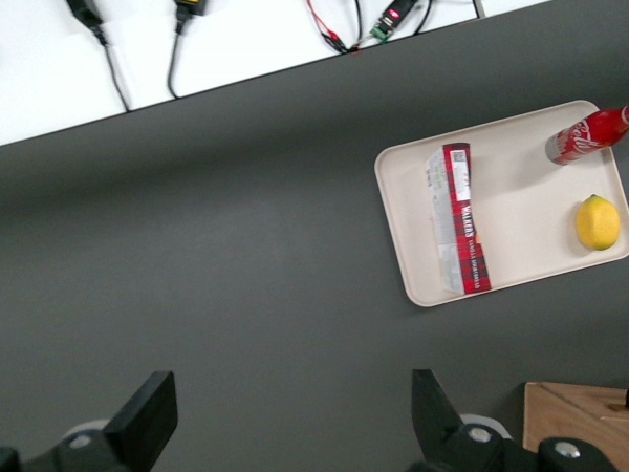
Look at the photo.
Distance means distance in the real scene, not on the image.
I want to know how far pixel 52,233 is from pixel 458,93. -> 28.5 in
What margin of depth does pixel 412,31 have over pixel 434,422? -> 22.4 in
How far does pixel 212,276 lie from the point of view of this shot? -> 26.7 in
What depth does the camera see pixel 458,93 at? -> 26.4 in
